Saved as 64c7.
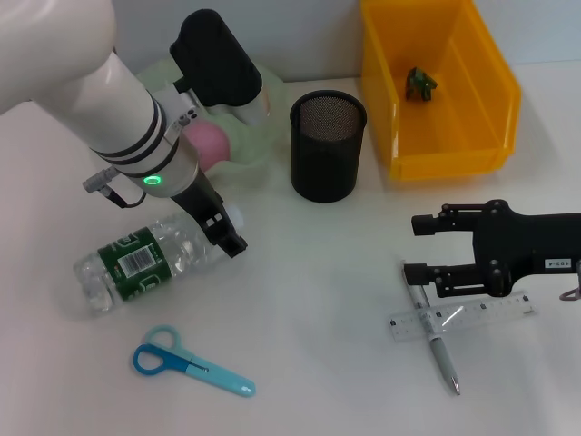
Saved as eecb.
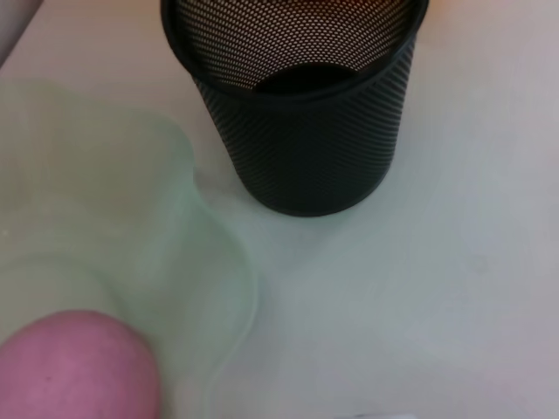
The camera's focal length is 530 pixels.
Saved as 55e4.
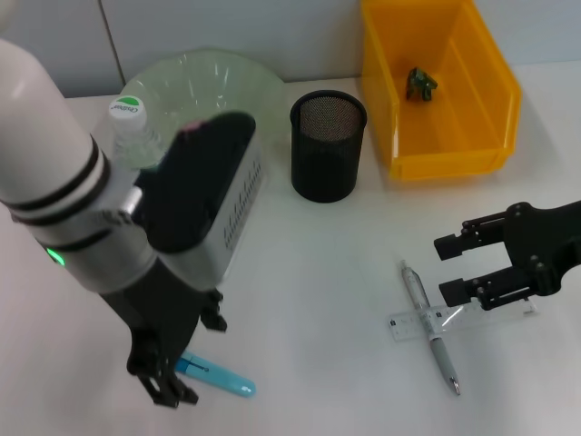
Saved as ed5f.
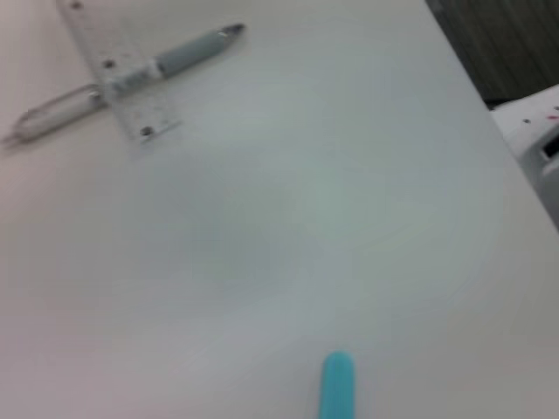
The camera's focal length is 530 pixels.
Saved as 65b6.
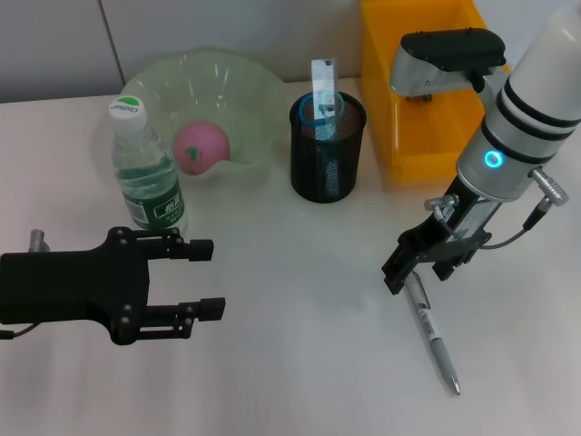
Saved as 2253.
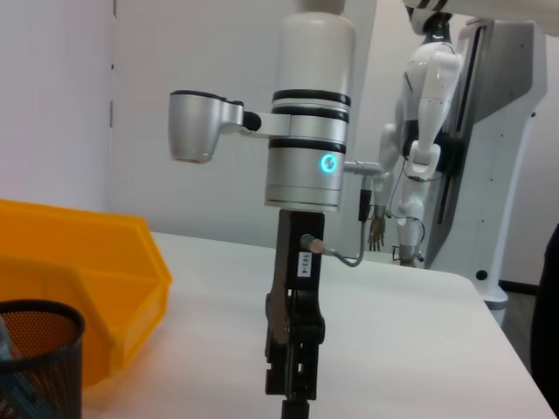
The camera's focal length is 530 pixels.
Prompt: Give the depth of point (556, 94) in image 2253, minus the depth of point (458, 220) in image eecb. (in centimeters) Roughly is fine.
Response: 247 centimetres.

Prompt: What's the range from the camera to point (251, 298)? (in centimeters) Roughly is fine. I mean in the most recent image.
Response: About 66 centimetres.

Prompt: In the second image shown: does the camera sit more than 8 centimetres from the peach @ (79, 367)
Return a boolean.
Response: True

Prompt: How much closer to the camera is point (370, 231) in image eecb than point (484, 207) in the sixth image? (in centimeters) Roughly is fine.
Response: 185 centimetres.

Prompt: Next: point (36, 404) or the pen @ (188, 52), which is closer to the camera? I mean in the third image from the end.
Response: Point (36, 404).

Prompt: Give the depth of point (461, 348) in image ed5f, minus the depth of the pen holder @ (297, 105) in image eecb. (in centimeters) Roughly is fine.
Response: 11 centimetres.

